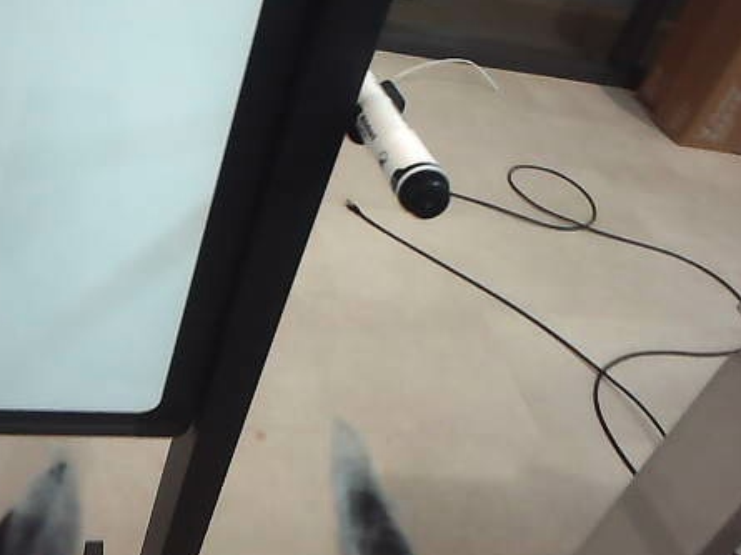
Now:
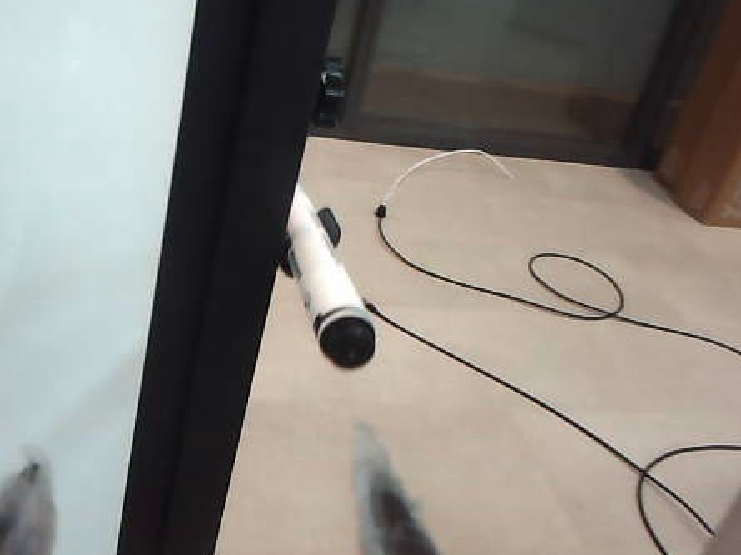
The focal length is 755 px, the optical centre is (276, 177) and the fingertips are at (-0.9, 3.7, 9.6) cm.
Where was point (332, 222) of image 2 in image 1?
[395, 93]
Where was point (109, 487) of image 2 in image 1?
[161, 334]
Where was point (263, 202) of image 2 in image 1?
[344, 66]
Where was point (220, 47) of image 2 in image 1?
out of view
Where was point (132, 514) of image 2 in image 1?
[181, 359]
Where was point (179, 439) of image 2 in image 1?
[233, 291]
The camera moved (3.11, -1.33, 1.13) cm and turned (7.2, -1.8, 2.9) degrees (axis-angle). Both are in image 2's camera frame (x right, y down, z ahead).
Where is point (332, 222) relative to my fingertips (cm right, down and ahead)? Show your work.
Match in image 1: (395, 93)
Lens distortion: small
Without the rotation = (395, 93) rotated by (-7.2, 1.8, -2.9) degrees = (417, 181)
Shift in x = 417 - 332 = 85 px
Pixels from centre = 417 - 276 = 141 px
Depth = (focal length * move right - pixels from centre * move ahead) / shift = (755 * 3.11 - 141 * 1.13) / 85 = (2348.05 - 159.33) / 85 = 2188.72 / 85 = 25.7 cm
Right of the camera = (x - centre x) * depth / focal length = (332 - 276) * 25.7 / 755 = 1.9 cm
Down from the camera = (y - centre y) * depth / focal length = (222 - 177) * 25.7 / 755 = 1.5 cm
Offset = (right, down, depth) - fingertips = (1.9, 1.5, 25.7) - (-0.9, 3.7, 9.6) = (2.8, -2.2, 16.1) cm
Is that point where the fingertips would close? no
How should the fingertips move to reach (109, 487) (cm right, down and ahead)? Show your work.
Match in image 1: (161, 334)
Lens distortion: small
Without the rotation = (161, 334) rotated by (-7.2, 1.8, -2.9) degrees = (192, 441)
Shift in x = 192 - 109 = 83 px
Pixels from centre = 192 - 276 = -84 px
Depth = (focal length * move right - pixels from centre * move ahead) / shift = (755 * 3.11 - (-84) * 1.13) / 83 = (2348.05 - (-94.92)) / 83 = 2442.97 / 83 = 29.4 cm
Right of the camera = (x - centre x) * depth / focal length = (109 - 276) * 29.4 / 755 = -6.5 cm
Down from the camera = (y - centre y) * depth / focal length = (487 - 177) * 29.4 / 755 = 12.1 cm
Offset = (right, down, depth) - fingertips = (-6.5, 12.1, 29.4) - (-0.9, 3.7, 9.6) = (-5.6, 8.4, 19.8) cm
Is that point where the fingertips would close? no
